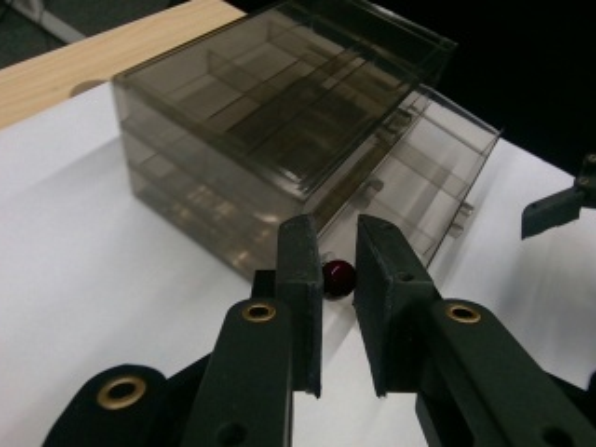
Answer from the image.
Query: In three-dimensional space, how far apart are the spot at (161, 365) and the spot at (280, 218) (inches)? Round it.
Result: ~4 in
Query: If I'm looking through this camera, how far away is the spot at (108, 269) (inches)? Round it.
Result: ~10 in
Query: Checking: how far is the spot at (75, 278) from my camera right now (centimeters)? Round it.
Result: ~26 cm
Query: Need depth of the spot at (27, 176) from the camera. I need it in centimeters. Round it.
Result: ~29 cm
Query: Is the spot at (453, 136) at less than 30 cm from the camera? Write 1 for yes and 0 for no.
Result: 0
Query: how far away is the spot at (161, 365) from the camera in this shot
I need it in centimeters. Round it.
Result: ~24 cm
